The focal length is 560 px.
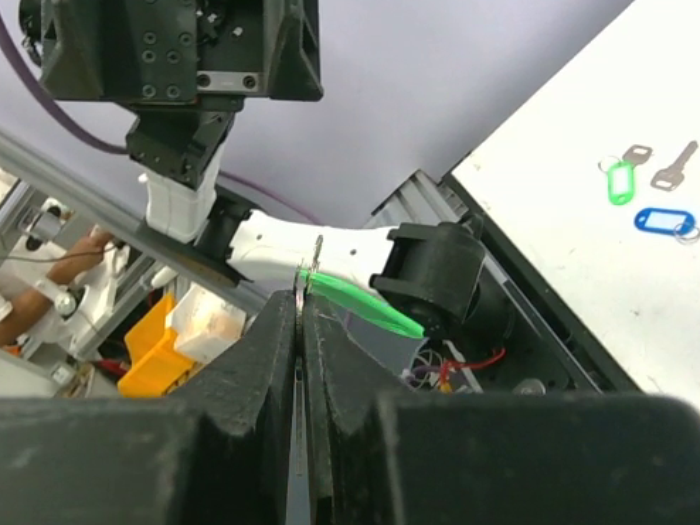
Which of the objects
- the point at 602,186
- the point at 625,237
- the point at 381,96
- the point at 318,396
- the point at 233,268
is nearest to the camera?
the point at 318,396

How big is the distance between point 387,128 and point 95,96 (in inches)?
21.50

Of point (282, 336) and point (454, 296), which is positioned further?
point (454, 296)

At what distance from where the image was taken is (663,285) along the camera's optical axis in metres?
0.46

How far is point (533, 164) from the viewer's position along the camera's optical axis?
0.63m

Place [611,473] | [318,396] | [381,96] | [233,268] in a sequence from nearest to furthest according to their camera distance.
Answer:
[611,473] < [318,396] < [233,268] < [381,96]

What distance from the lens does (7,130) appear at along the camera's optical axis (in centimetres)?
59.5

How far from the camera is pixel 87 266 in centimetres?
130.1

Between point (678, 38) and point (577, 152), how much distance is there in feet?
0.50

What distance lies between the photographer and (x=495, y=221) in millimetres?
630

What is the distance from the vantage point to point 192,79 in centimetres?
23.1

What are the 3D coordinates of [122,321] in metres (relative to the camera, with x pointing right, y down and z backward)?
(-0.541, 0.142, -1.296)

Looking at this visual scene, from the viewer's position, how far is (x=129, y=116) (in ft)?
2.04

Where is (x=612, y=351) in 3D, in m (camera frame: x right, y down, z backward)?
(0.211, 0.071, -0.465)

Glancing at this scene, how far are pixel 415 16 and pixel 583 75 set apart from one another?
0.675 feet

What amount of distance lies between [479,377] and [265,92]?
0.38 metres

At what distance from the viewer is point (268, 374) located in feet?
0.30

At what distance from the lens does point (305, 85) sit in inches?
8.54

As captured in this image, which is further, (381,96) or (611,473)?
(381,96)

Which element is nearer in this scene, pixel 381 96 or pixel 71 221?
pixel 381 96

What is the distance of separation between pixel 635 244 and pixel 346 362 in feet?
1.55

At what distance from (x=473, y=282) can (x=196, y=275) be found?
1.310 feet

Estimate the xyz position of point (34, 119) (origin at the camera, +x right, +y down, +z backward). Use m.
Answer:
(-0.357, -0.162, -0.598)
